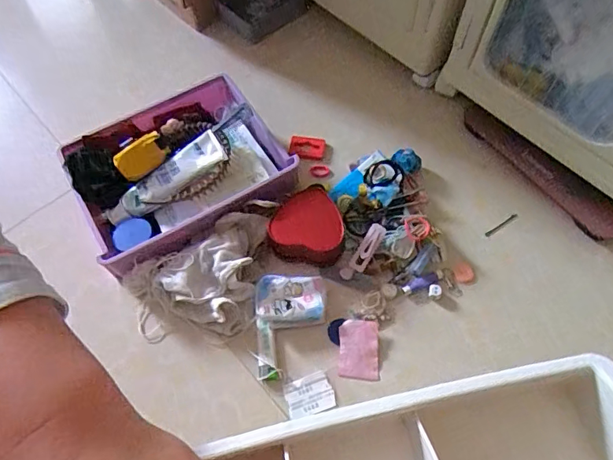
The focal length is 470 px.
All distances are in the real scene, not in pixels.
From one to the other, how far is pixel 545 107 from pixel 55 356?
0.587 metres

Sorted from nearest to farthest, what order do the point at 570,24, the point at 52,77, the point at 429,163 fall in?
the point at 570,24
the point at 429,163
the point at 52,77

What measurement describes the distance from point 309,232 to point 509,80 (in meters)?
0.324

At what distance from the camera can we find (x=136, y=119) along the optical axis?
2.129 feet

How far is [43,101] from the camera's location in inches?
49.94

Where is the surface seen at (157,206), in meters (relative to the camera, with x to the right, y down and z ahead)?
(-0.184, -0.029, 0.572)

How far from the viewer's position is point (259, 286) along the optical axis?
54.4cm

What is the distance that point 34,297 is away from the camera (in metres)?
0.238

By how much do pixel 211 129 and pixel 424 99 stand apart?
0.319 meters

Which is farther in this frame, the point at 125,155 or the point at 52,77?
the point at 52,77

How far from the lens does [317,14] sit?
82.8 cm

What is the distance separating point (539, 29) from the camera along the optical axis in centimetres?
52.6

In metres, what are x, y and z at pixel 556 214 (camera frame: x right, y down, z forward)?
(0.327, -0.021, 0.611)

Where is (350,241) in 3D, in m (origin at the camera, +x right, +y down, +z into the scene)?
(0.056, 0.014, 0.584)

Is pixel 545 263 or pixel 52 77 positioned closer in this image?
pixel 545 263

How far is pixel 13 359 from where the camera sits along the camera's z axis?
21.0 centimetres

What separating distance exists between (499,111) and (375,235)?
25.2cm

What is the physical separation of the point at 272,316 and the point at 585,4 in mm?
467

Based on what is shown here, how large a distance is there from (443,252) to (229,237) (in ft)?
0.870

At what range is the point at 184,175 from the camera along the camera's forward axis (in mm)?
567

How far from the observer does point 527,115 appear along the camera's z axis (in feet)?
1.983

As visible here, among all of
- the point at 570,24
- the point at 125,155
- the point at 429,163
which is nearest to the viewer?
the point at 570,24

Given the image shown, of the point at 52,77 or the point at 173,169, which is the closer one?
the point at 173,169
